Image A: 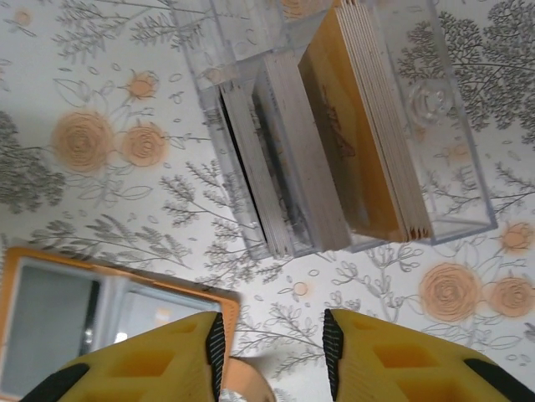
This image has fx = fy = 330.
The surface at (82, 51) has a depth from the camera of 212 mm.
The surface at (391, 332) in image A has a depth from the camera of 74 mm.
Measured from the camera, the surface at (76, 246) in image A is 218 mm away.
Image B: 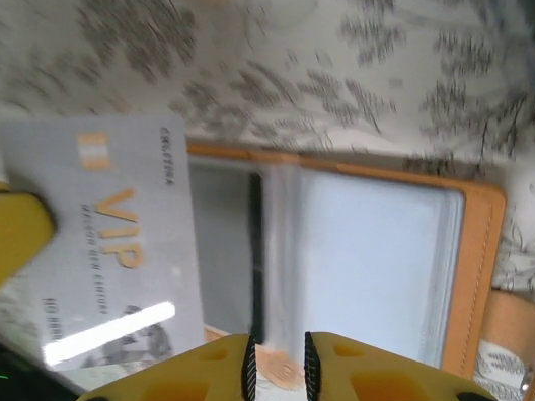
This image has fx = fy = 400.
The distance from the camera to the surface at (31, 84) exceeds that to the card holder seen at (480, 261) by 120 mm.
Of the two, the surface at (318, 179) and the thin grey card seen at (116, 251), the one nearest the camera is the thin grey card seen at (116, 251).
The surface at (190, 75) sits 185 mm from the camera.
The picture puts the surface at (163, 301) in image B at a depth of 132 mm.
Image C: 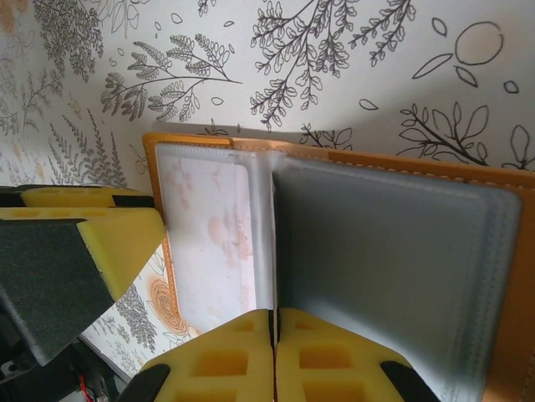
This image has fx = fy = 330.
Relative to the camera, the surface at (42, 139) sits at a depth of 267 mm.
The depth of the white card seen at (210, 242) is 138 mm.
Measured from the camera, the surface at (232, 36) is 113 mm away.
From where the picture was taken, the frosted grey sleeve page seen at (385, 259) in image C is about 87 mm away.
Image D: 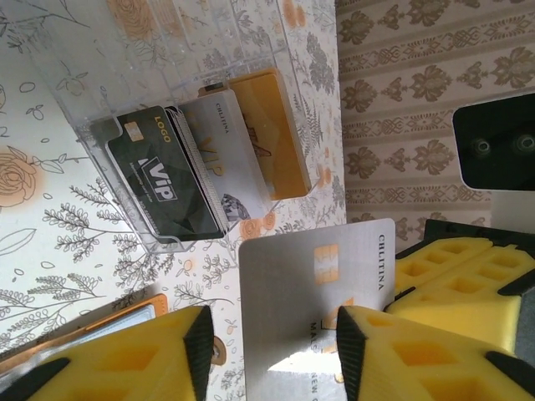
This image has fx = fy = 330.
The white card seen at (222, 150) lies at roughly 203 mm from the camera.
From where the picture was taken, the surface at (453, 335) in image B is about 147 mm away.
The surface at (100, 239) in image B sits 125 mm from the camera.
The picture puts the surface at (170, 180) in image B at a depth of 122 mm.
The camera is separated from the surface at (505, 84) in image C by 70 mm.
